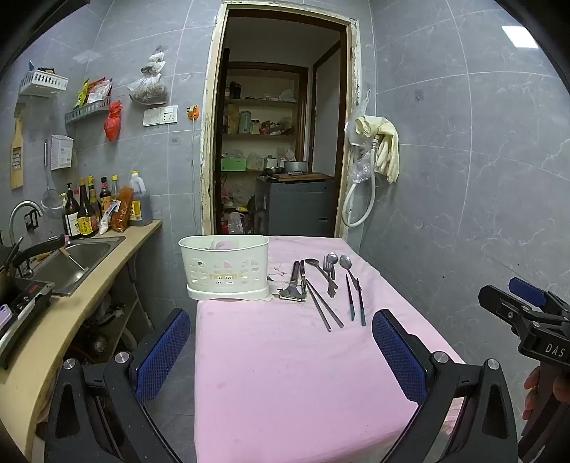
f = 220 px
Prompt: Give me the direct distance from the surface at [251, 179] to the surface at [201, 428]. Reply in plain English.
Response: It comes to 218.3 cm.

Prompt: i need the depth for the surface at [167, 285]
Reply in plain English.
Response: Estimated at 107.1 cm.

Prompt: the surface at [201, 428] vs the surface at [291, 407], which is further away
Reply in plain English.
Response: Farther: the surface at [291, 407]

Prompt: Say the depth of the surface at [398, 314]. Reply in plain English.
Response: Somewhere near 42.6 cm.

